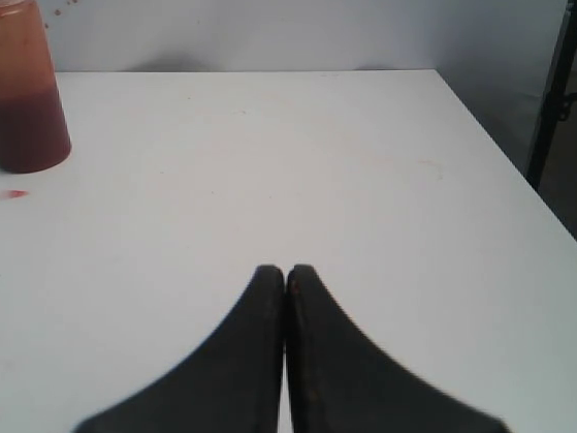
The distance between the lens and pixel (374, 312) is 35.9cm.
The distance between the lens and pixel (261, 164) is 51.3cm.
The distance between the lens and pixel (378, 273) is 39.1cm.
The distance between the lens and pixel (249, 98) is 64.2cm.
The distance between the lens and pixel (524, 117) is 77.1cm.
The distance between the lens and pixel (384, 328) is 34.9cm.
